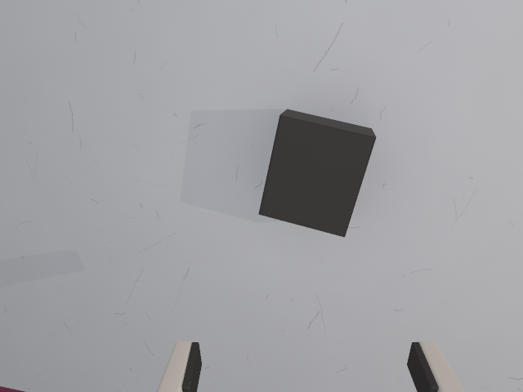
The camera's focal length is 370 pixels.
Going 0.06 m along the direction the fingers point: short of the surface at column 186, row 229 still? Yep
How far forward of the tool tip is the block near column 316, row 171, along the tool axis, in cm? Approximately 7.4 cm
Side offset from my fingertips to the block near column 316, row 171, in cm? 1.0 cm right
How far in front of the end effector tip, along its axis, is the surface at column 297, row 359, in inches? Approximately 3.3 in
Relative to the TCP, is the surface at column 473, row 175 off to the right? Yep
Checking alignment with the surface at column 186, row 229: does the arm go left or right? Left
